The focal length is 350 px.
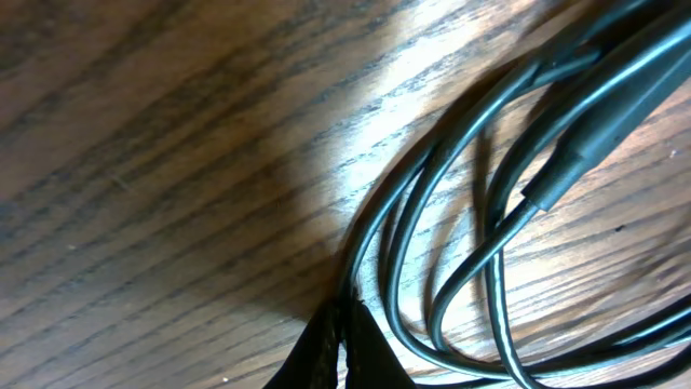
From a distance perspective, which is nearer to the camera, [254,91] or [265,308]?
[254,91]

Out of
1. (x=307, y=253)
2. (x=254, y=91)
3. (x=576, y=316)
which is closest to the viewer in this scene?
(x=254, y=91)

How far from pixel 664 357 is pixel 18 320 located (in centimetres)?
22.7

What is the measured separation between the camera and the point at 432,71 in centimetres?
6.5

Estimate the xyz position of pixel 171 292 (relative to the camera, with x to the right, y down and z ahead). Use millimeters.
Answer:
(-41, 23, 82)

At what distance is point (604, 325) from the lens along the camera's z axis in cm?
13.0

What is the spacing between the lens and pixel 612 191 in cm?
9.2

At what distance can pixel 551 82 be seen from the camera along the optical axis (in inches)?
2.76

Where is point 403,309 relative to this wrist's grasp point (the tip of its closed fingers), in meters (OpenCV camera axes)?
(0.017, -0.001, 0.006)

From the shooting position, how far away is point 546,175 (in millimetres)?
76

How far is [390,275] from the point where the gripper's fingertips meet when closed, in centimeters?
1.9

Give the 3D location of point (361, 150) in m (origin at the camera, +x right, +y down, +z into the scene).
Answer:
(0.003, -0.009, 0.071)

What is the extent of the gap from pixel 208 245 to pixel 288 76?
41 millimetres

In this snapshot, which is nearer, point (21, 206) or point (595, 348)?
point (21, 206)

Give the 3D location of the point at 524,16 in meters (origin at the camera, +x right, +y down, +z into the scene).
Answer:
(0.032, -0.032, 0.063)

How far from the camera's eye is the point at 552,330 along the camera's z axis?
0.125 meters

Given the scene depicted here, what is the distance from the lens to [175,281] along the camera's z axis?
0.081m

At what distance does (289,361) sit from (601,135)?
0.244 ft

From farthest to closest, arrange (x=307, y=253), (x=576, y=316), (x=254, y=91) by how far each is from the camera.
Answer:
1. (x=576, y=316)
2. (x=307, y=253)
3. (x=254, y=91)

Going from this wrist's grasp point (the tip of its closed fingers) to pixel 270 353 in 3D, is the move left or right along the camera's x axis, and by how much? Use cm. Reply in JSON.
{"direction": "left", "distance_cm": 2.1}

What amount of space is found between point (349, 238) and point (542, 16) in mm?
59

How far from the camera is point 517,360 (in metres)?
0.116

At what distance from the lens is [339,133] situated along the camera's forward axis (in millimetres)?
68

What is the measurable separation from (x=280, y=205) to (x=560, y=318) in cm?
10.8

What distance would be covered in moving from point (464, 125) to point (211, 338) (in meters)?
0.083

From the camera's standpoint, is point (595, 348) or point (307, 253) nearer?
point (307, 253)

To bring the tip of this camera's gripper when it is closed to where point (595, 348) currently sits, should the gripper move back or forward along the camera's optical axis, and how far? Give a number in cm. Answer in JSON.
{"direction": "forward", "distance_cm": 4.1}
